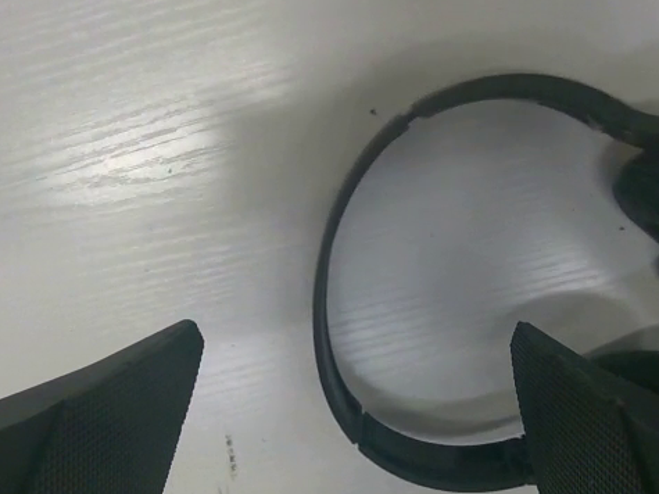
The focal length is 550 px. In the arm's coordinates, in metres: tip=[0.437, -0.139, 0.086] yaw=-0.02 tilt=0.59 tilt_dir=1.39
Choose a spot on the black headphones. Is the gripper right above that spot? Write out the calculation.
Black headphones: pixel (321, 296)
Spot straight below the gripper: (341, 258)
Gap right in the picture ≈ -0.008 m
Gap up in the picture ≈ -0.016 m
Picture right, in the arm's axes = (cos(yaw), sin(yaw)) = (cos(-0.02), sin(-0.02)) = (1.000, -0.020)
Picture up, in the arm's axes = (-sin(yaw), cos(yaw)) = (0.020, 1.000)
Move = gap right × picture right + gap up × picture up = -0.008 × (1.000, -0.020) + (-0.016) × (0.020, 1.000) = (-0.008, -0.016) m
New position = tip + move = (0.437, -0.139) + (-0.008, -0.016) = (0.429, -0.155) m
Distance to move = √((-0.008)² + (-0.016)²) = 0.018 m
Lined up (within 0.02 m)? 0.018 < 0.02, so yes
